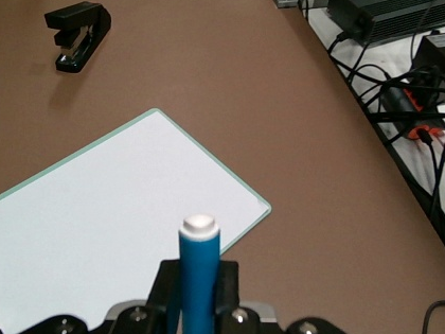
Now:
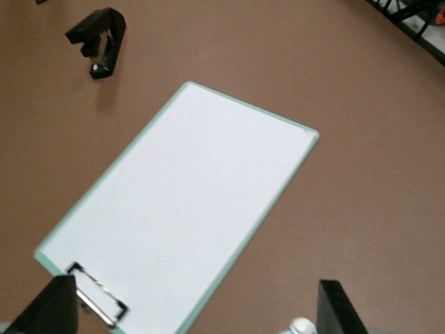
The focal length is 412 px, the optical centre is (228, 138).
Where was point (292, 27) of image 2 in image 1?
[275, 91]
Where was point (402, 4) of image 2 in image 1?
[382, 108]
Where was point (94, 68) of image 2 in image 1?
[62, 59]
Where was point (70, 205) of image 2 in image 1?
out of view
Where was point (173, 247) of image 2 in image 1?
[82, 284]
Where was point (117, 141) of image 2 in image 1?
[59, 145]
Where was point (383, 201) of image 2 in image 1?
[315, 301]
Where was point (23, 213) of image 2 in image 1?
out of view
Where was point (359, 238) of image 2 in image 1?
hidden
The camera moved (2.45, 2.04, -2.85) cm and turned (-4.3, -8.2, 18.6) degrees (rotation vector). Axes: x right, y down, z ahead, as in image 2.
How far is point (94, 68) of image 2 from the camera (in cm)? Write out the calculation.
Match in image 1: (62, 59)
Lens distortion: small
Without the rotation = (62, 59) rotated by (4.3, 8.2, -18.6) degrees = (104, 78)
Shift in x = 104 - 94 = 10 px
Pixels from centre = 104 - 228 = -124 px
Depth = (focal length * move right - pixels from centre * move ahead) / shift = (412 * 2.45 - (-124) * (-2.85)) / 10 = (1009.4 - 353.4) / 10 = 656 / 10 = 65.6 cm
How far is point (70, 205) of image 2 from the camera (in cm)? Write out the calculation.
Match in image 1: out of view, so can't triangulate
Depth: about 52.8 cm
